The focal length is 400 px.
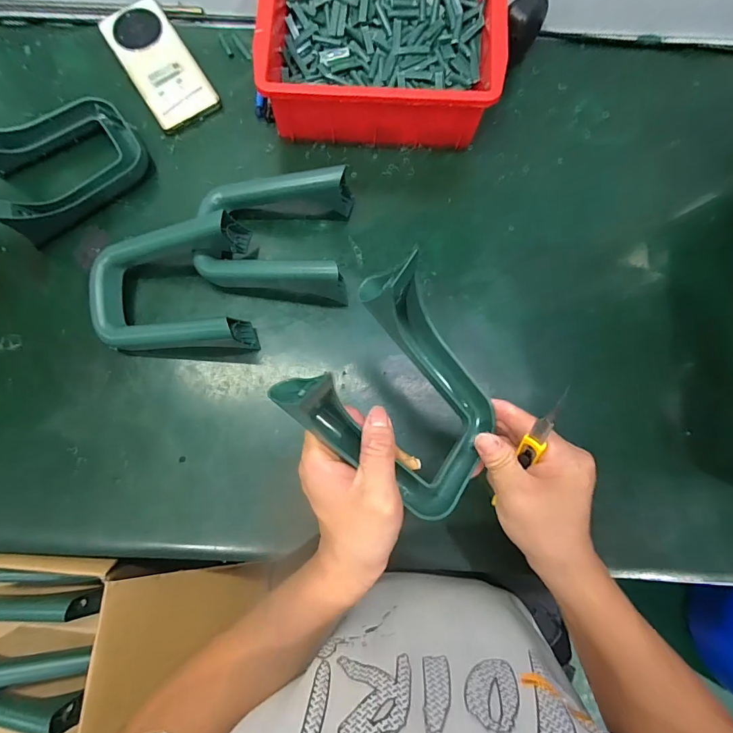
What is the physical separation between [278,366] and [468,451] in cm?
20.9

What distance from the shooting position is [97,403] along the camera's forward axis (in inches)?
15.76

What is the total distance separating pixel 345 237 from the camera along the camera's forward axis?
45.0 centimetres

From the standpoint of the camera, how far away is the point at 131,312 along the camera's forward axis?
1.382 feet

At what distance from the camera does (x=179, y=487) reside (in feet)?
1.25

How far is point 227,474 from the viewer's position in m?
0.39

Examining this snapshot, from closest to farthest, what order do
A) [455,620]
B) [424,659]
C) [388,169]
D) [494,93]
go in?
[424,659] < [455,620] < [494,93] < [388,169]

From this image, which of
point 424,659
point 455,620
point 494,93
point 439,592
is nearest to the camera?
point 424,659

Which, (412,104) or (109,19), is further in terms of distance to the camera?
(109,19)

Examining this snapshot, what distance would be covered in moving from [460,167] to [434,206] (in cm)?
5.8

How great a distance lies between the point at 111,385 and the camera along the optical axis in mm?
404

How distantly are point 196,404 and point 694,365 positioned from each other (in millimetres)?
522

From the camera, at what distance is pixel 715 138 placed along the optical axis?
0.48 meters

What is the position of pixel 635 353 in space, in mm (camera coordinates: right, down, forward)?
(278, -12, 425)

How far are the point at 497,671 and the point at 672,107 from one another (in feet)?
2.02

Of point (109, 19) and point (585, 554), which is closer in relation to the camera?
point (585, 554)

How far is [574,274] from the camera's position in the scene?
0.45 m

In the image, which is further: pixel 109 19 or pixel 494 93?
pixel 109 19

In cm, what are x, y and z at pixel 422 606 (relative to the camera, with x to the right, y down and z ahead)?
(4.7, 20.4, 33.1)

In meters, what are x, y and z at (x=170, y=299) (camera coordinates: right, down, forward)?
(-0.212, -0.071, 0.429)

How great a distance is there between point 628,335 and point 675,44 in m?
0.38

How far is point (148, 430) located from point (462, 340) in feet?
1.09

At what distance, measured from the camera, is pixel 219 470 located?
0.39 meters
